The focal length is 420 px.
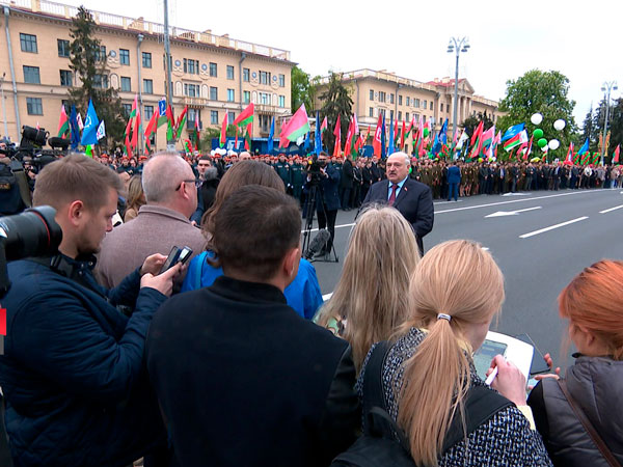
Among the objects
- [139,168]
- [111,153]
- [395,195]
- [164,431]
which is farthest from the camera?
[111,153]

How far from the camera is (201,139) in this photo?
173 feet

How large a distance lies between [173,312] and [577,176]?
119 ft

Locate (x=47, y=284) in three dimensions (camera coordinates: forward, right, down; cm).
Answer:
(139, -88, 17)

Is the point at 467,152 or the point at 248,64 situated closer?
the point at 467,152

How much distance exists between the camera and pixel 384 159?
2034cm

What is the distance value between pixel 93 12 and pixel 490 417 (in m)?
57.6

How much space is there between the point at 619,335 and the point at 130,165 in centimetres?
1757

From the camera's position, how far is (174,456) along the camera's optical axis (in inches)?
64.2

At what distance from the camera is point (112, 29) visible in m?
47.4

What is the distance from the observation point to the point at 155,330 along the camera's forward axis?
1398 millimetres

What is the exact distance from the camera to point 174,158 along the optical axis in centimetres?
266

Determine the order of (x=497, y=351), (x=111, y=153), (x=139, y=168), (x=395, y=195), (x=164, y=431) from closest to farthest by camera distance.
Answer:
(x=164, y=431)
(x=497, y=351)
(x=395, y=195)
(x=139, y=168)
(x=111, y=153)

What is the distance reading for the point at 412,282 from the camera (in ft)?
4.59

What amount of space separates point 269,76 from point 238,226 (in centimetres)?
6339

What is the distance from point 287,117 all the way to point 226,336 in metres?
59.1

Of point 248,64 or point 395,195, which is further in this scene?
point 248,64

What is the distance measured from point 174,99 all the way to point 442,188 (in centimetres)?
4221

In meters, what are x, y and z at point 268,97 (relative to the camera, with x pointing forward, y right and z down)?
(60.28, -6.21, -19.72)

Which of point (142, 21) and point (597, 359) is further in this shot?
point (142, 21)

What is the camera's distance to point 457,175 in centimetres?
1943

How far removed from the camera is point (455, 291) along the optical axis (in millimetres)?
1288

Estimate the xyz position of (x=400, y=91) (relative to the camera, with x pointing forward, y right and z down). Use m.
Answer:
(75.15, 16.05, -25.61)
